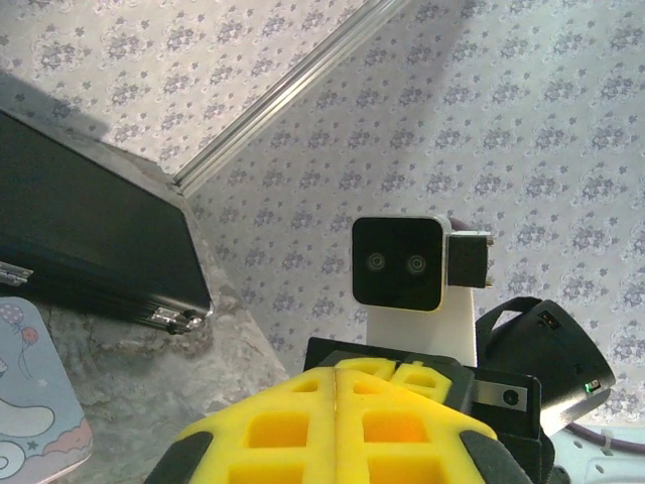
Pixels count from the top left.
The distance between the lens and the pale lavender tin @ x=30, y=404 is 252mm.
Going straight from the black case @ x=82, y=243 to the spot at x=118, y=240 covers 52mm.
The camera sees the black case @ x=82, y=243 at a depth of 394mm.
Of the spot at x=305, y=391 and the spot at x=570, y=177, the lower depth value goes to the spot at x=305, y=391.
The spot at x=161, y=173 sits 808mm from the camera.
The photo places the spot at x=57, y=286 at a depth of 374mm.
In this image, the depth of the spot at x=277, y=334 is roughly 814mm.
